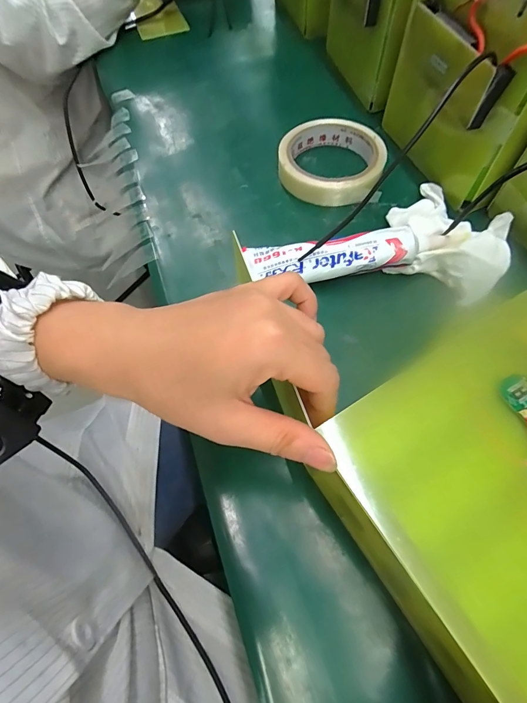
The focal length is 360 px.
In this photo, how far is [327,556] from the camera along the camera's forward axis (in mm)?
208

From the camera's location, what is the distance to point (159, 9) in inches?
19.88

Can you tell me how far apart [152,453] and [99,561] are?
5.72 inches

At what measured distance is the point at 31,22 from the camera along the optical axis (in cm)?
40.6

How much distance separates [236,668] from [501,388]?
32.7 centimetres

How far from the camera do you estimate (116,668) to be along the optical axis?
0.818ft

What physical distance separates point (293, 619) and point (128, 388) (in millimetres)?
152

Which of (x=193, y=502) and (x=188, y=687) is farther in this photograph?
(x=193, y=502)

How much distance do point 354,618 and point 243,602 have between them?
2.37 inches

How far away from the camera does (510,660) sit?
0.429 feet

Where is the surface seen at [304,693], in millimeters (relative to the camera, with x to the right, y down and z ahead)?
(20, 170, 181)

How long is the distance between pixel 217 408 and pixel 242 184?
0.275 metres

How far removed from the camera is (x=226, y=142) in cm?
38.9

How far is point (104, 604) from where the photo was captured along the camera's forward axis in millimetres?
262

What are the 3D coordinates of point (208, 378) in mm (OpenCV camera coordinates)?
(-23, 12, 154)

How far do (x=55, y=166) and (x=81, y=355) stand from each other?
618 mm

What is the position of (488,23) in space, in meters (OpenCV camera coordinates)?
(0.151, -0.219, 0.243)

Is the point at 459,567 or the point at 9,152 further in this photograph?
the point at 9,152

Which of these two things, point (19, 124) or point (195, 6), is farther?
point (19, 124)

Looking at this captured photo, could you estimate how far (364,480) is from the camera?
16.0 centimetres

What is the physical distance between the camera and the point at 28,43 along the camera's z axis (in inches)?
16.56

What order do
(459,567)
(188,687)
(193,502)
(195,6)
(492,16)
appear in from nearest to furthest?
(459,567)
(492,16)
(188,687)
(193,502)
(195,6)

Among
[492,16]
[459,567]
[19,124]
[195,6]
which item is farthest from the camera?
[19,124]
